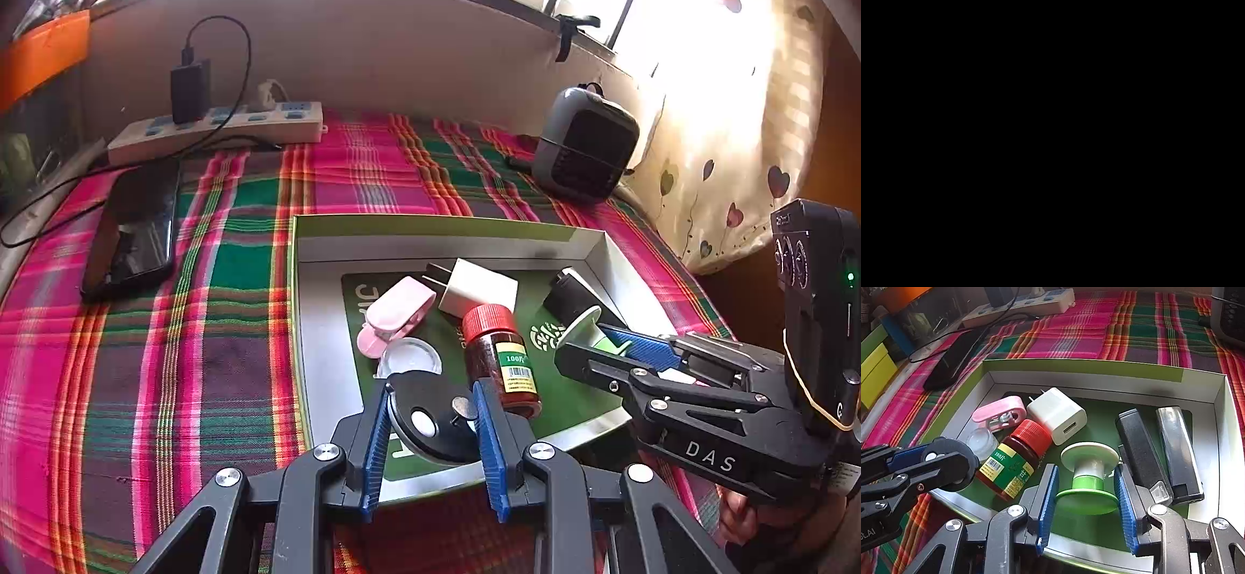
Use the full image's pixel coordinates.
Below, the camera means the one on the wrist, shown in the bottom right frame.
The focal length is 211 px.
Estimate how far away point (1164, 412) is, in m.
0.153
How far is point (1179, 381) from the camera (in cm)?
15.7
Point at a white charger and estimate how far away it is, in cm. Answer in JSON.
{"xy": [1056, 415], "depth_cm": 15.6}
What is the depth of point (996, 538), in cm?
6.0
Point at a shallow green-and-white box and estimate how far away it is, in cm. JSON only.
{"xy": [1221, 427], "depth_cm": 13.8}
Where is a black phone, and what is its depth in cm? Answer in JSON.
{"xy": [955, 362], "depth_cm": 27.7}
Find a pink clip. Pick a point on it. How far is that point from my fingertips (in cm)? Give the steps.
Where the fingertips would meet: at (1085, 474), depth ~ 12.9 cm
Pink clip: at (1000, 410), depth ~ 16.7 cm
Forward = object depth - fingertip depth = 16.7 - 12.9 = 3.8 cm
Right of the fingertips ~ -7.1 cm
Down from the fingertips ~ -4.2 cm
Distance = sqrt(forward**2 + right**2 + down**2) = sqrt(3.8**2 + (-7.1)**2 + (-4.2)**2) = 9.1 cm
